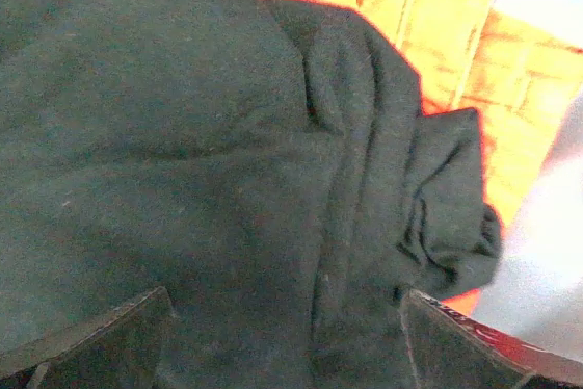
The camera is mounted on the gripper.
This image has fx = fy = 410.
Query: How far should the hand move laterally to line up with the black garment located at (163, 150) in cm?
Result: 3.7 cm to the left
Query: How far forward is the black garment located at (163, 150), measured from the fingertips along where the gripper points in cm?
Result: 2.3 cm
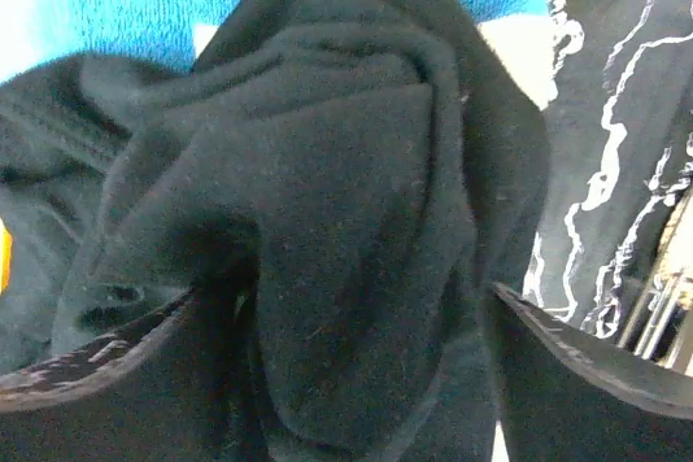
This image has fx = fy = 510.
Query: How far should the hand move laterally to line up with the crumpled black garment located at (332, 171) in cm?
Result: 0.4 cm to the left
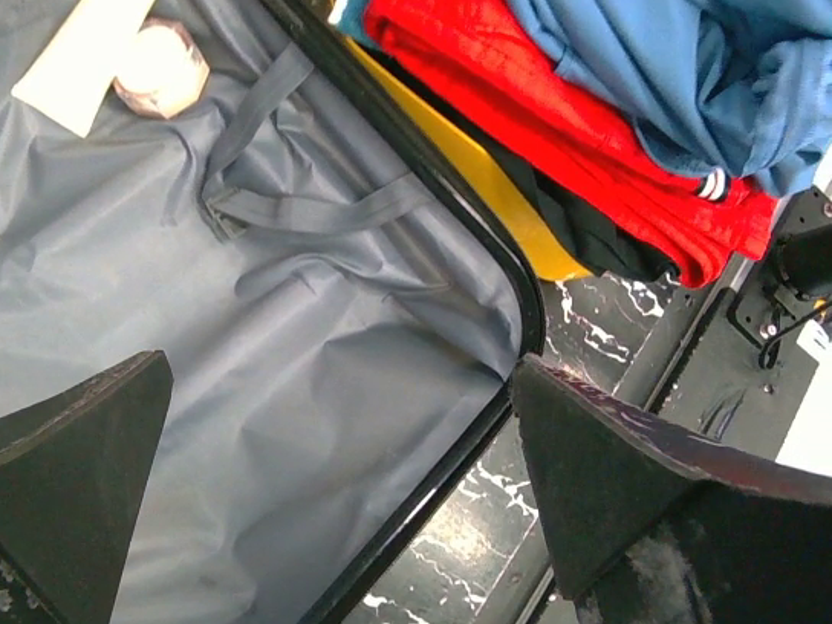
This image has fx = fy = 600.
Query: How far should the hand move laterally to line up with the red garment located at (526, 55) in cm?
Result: 10.2 cm to the right
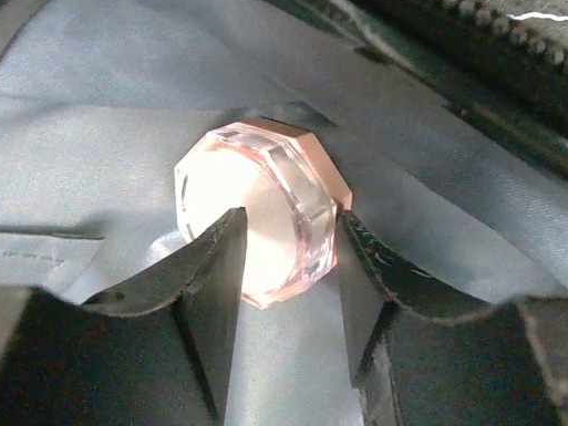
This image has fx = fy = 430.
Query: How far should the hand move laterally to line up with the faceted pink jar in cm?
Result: 0.9 cm to the left
